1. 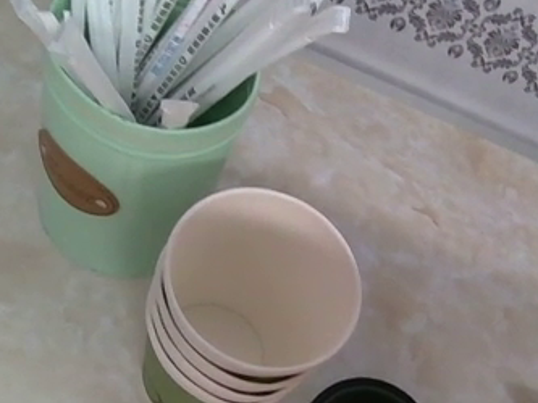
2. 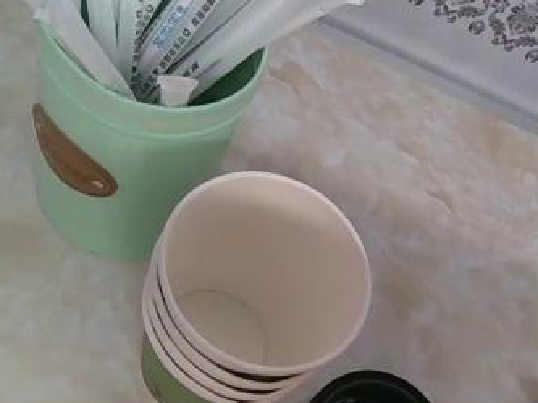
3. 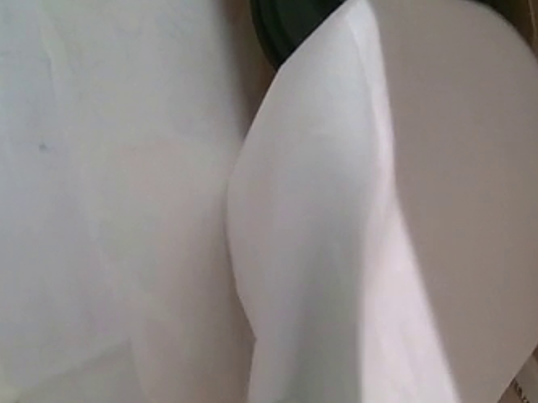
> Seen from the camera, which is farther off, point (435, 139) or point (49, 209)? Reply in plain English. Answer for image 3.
Out of point (435, 139) and point (49, 209), the one further from the camera is point (49, 209).
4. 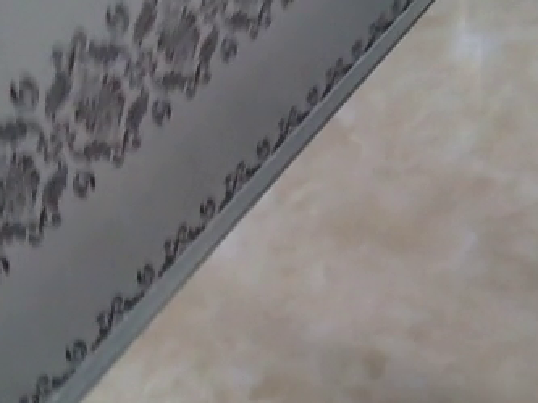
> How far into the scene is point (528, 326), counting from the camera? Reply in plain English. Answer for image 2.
The photo places point (528, 326) at a depth of 0.476 m.
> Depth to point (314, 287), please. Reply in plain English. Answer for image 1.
The estimated depth of point (314, 287) from the camera is 0.313 m.
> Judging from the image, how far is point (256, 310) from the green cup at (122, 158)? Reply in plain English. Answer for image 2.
Point (256, 310) and the green cup at (122, 158) are 0.110 m apart.
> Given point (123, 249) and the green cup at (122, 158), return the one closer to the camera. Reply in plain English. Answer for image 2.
Of point (123, 249) and the green cup at (122, 158), the shallower in depth is the green cup at (122, 158).
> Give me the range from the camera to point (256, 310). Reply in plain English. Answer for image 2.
Point (256, 310) appears at a camera distance of 0.351 m.
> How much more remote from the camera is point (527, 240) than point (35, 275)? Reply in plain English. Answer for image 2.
The depth of point (527, 240) exceeds that of point (35, 275) by 0.137 m.
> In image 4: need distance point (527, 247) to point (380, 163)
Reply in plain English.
As the crow flies, point (527, 247) to point (380, 163) is 0.095 m.
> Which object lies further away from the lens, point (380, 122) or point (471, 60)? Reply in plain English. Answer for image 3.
Between point (380, 122) and point (471, 60), the greater distance from the camera belongs to point (471, 60).
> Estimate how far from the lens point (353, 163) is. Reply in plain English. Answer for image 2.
The photo places point (353, 163) at a depth of 0.501 m.
